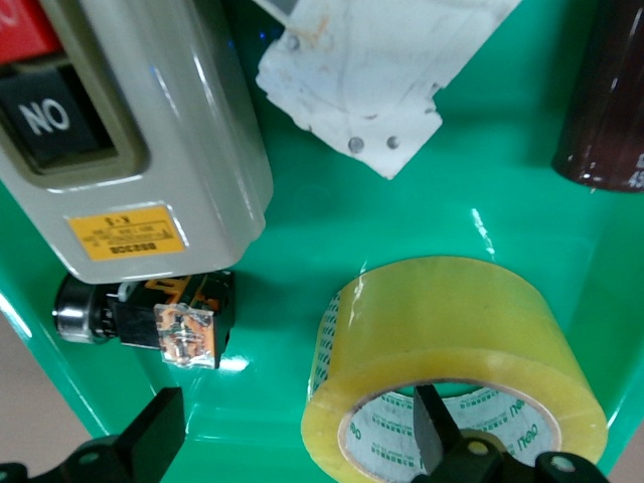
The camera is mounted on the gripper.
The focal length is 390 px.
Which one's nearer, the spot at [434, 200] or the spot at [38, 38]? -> The closer one is the spot at [38, 38].
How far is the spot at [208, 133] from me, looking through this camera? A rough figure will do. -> Approximately 95 millimeters.
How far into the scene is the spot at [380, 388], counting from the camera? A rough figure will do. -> Its depth is about 134 millimeters.
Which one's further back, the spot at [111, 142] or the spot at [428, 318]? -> My answer is the spot at [428, 318].
